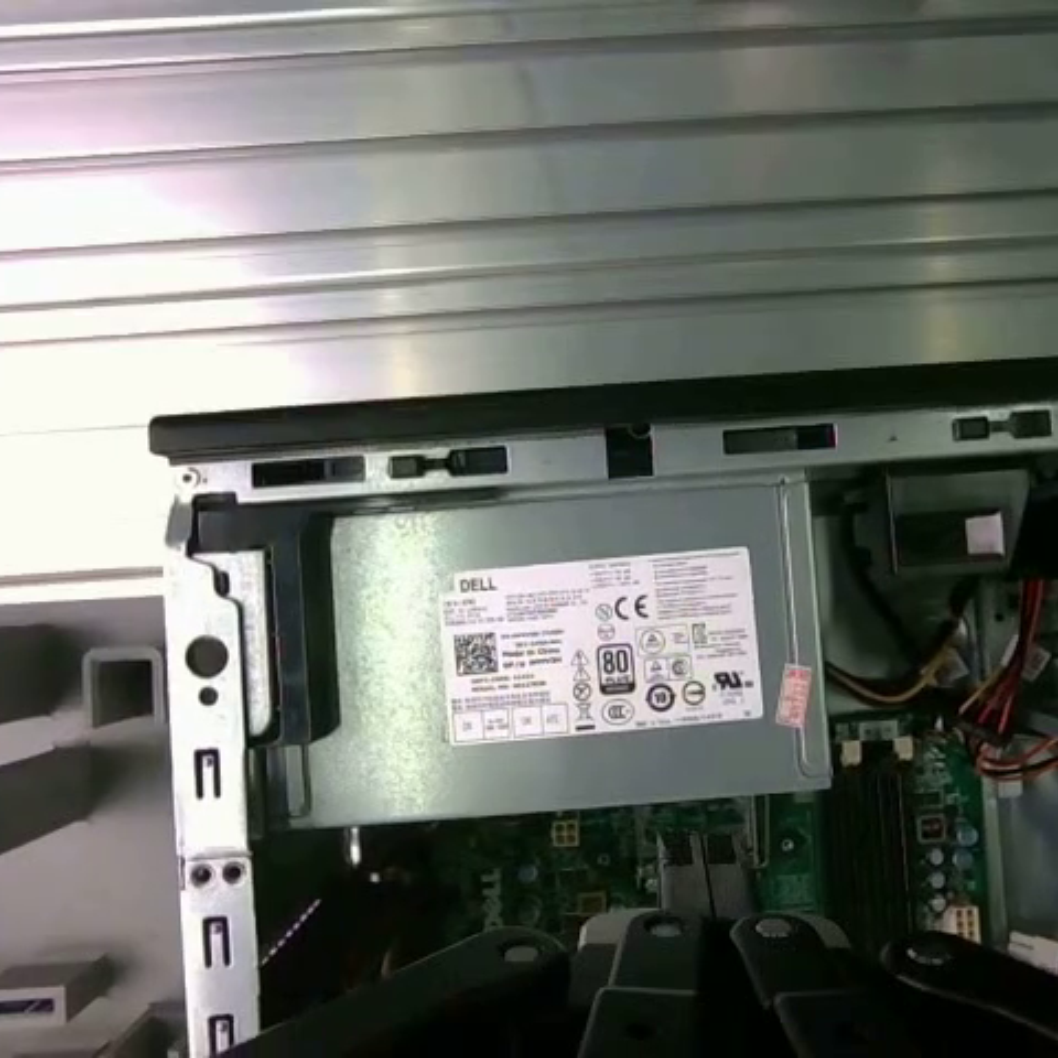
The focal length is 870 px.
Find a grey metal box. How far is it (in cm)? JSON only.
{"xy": [386, 765], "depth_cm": 21.3}
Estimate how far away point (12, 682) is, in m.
0.34
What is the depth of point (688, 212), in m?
0.38
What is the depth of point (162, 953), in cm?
35.9
